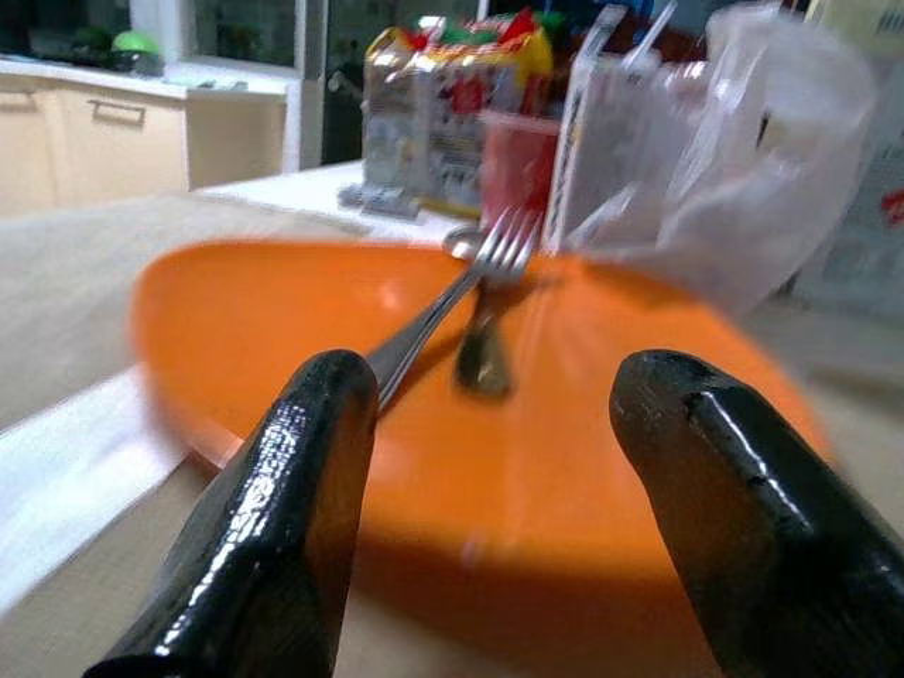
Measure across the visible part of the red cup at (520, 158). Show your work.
True span ≈ 5.6 cm
Opposite edges: (520, 116), (521, 207)
Span in the image = √((521 − 520)² + (207 − 116)²) = 91 px
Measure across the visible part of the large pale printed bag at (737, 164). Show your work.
True span ≈ 10.7 cm
Opposite edges: (639, 114), (840, 218)
Span in the image = √((840 − 639)² + (218 − 114)²) = 226 px
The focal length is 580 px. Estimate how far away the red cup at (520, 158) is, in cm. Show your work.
Depth = focal length × true span / span in the image = 580 × 5.6 / 91 = 35.7 cm
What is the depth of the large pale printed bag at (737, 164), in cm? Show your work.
Depth = focal length × true span / span in the image = 580 × 10.7 / 226 = 27.5 cm
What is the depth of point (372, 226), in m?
0.40
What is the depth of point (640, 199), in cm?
27.7
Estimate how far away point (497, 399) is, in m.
0.19
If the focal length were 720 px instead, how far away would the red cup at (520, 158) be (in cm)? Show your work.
Depth = focal length × true span / span in the image = 720 × 5.6 / 91 = 44.3 cm
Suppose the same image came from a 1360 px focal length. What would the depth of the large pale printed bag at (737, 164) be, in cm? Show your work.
Depth = focal length × true span / span in the image = 1360 × 10.7 / 226 = 64.4 cm
